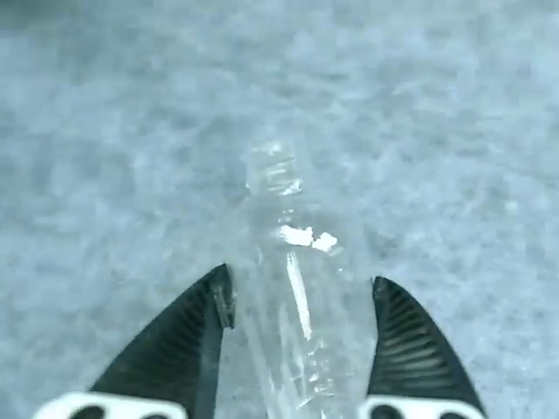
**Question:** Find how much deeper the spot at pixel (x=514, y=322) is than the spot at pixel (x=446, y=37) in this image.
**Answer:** 3.0 cm

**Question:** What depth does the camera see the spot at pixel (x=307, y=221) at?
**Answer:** 14.3 cm

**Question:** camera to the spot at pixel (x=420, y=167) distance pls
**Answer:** 13.9 cm

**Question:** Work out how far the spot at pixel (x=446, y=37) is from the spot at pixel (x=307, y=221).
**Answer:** 7.6 cm

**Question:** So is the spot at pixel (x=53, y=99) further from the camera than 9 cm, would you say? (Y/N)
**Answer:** Y

